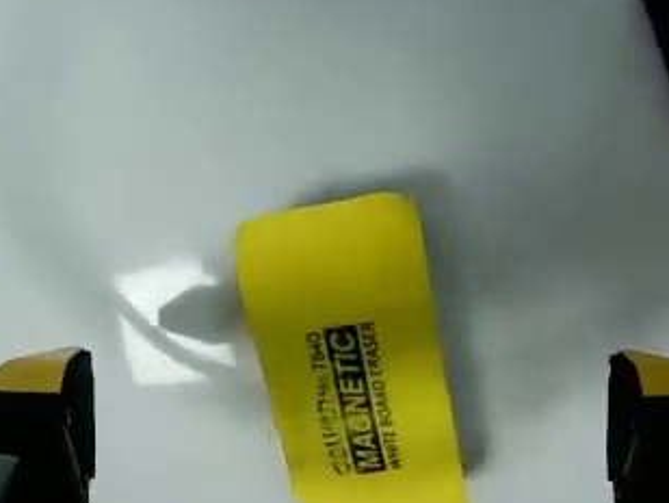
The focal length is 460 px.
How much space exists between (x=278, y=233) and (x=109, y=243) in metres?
0.071

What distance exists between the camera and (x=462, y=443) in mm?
145

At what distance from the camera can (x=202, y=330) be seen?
147mm

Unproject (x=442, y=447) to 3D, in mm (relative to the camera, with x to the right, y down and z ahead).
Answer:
(29, 56, 118)

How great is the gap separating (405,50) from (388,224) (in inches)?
2.42

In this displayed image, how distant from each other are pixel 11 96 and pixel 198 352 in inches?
4.98

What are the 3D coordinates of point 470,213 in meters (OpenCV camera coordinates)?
(0.043, -0.011, 0.138)

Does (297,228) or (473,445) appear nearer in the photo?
(297,228)

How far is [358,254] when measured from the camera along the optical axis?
0.115 m

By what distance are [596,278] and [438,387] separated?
0.069 meters

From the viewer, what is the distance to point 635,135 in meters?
0.132

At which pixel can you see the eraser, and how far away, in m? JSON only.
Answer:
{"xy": [351, 367], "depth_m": 0.117}

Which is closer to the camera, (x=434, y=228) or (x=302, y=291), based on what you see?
(x=302, y=291)

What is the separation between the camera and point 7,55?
14.4 cm

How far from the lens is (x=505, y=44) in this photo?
0.132 m

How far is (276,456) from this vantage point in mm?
149

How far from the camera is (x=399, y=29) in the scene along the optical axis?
134mm

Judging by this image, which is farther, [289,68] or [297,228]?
[289,68]
